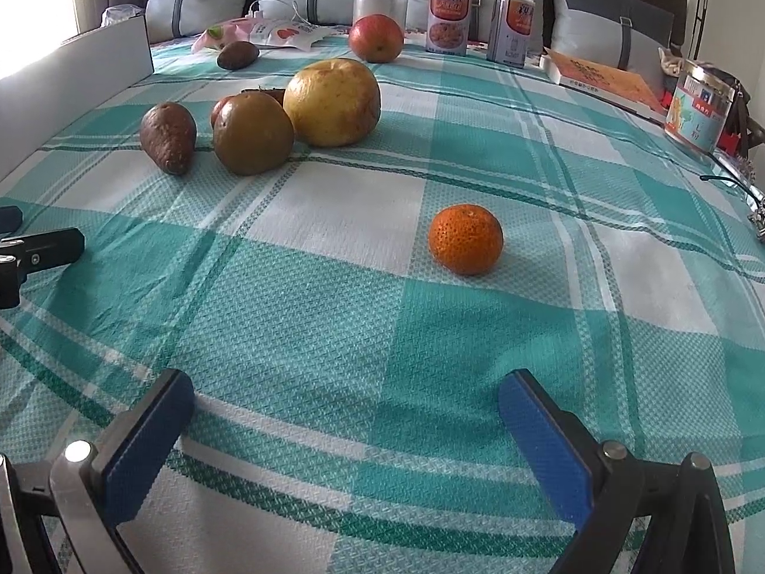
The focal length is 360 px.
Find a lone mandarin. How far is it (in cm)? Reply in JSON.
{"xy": [465, 239], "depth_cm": 13.3}
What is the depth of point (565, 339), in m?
0.12
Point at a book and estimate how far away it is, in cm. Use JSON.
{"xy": [602, 81], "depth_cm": 39.0}
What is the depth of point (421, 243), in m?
0.16
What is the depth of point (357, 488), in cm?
8.7
